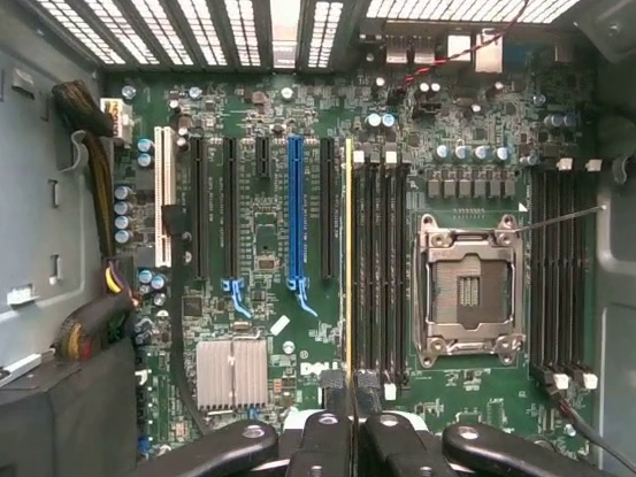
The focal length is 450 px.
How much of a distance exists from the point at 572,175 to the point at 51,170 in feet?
1.042

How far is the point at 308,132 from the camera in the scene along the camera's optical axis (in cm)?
29.6

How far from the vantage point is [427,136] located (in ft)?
0.988

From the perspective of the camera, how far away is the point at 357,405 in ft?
0.418

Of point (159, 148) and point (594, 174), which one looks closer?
point (159, 148)

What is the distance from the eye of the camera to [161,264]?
0.908 ft

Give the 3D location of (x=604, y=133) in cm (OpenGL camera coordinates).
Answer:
(19.5, 7.1, -30.4)

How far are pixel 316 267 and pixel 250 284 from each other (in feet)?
0.147

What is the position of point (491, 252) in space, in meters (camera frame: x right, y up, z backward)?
(0.116, -0.009, -0.301)

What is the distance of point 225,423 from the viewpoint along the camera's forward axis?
297mm

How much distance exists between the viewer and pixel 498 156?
298mm

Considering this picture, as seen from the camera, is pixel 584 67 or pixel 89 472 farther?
pixel 584 67

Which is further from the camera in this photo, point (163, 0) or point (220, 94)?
point (220, 94)

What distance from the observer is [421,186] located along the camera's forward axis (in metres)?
0.302

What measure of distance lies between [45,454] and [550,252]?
0.302 meters

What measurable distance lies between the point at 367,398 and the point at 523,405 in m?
0.232

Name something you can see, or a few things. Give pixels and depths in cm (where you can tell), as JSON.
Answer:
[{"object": "motherboard", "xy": [265, 185], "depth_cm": 29.5}, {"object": "ram", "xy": [349, 254]}, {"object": "empty processor socket", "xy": [468, 289], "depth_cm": 30.4}]

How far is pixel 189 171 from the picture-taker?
0.291 m
